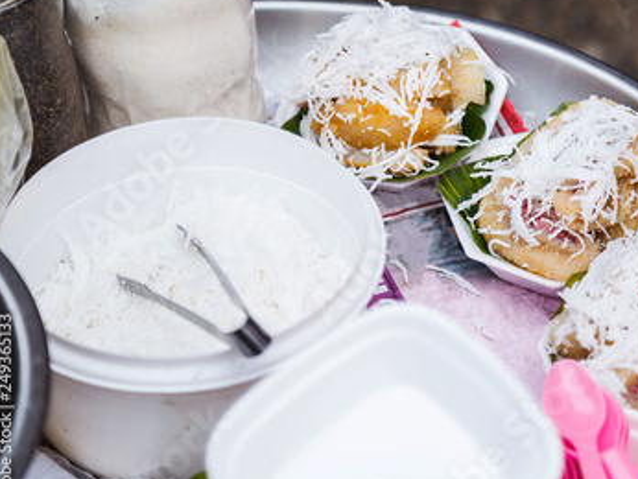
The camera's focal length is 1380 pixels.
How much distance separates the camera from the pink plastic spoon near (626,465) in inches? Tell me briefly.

Estimated at 23.7 in.

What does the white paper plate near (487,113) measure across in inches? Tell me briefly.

The white paper plate near (487,113): about 4.1 in.

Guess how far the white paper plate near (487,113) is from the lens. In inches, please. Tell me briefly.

32.0 in, roughly.

